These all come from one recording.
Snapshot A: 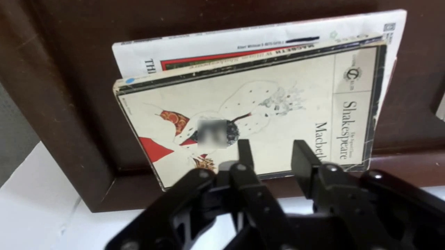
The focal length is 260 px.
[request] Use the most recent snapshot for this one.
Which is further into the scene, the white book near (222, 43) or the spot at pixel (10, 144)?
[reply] The spot at pixel (10, 144)
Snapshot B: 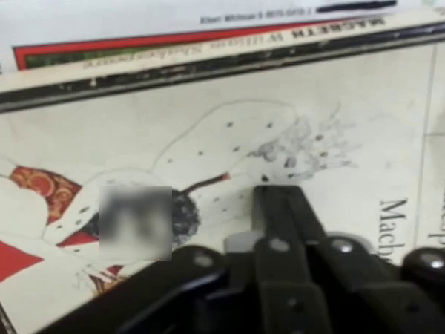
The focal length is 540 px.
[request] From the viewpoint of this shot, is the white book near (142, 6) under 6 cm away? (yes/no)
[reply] No
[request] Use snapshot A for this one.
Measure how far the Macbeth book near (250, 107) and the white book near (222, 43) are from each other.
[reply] Approximately 4.8 cm
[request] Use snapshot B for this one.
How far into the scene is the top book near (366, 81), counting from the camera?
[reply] Approximately 14.9 cm
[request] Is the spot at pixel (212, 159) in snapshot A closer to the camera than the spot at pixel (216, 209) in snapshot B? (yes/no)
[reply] No
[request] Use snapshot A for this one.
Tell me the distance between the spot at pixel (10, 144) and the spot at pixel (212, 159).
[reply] Approximately 131.6 cm
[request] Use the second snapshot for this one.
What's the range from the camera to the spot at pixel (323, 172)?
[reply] Approximately 16.6 cm
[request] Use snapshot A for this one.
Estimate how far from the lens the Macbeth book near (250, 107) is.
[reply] Approximately 18.1 cm
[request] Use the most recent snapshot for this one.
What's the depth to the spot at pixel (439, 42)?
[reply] Approximately 14.4 cm
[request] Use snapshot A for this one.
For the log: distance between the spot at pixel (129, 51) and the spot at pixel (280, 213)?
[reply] Approximately 14.4 cm
